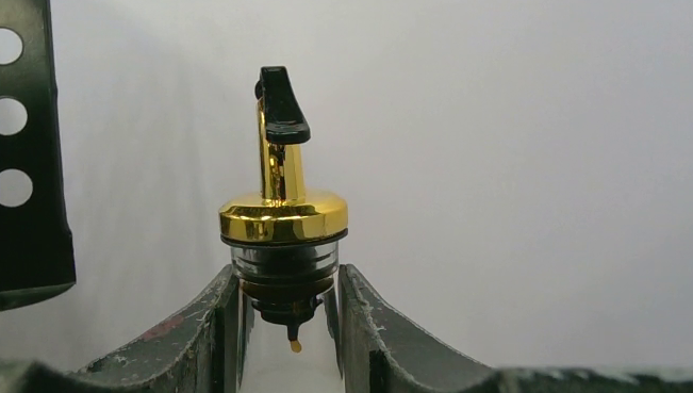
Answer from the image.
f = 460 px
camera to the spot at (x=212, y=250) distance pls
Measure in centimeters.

roughly 38.9 centimeters

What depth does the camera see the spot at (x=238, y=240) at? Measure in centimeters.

roughly 11.2 centimeters

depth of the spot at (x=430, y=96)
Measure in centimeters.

roughly 31.1 centimeters

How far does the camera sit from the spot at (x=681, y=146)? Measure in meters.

roughly 0.260 meters

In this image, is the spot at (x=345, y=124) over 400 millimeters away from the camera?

no

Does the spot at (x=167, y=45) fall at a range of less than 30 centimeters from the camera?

no

